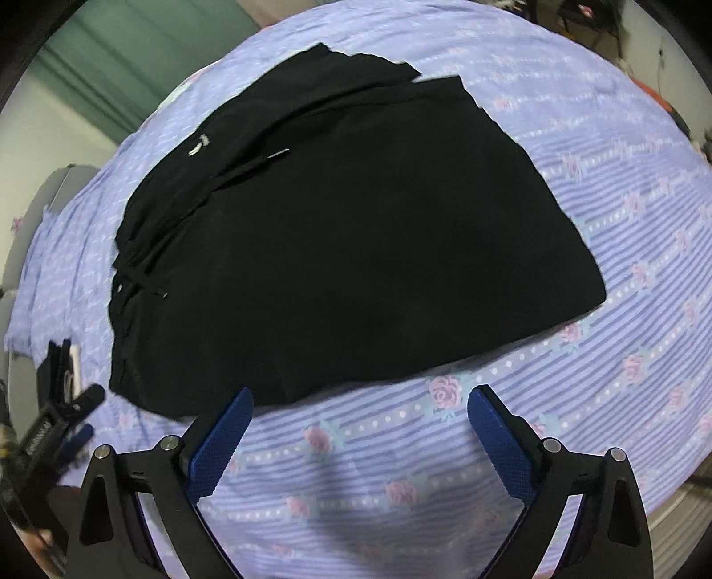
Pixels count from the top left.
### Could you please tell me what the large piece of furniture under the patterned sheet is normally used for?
It looks like a bed, which is normally used for sleeping or resting.

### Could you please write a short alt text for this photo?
A wide-angle view of a gripper facing a folded black garment on a floral, striped bed sheet.

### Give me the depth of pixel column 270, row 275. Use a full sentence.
The camera sees pixel column 270, row 275 at a depth of 18.0 centimeters.

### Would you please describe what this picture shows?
A black garment lies folded on a bed with a lavender striped, floral sheet, with two dark gripper fingers with blue pads in the foreground.

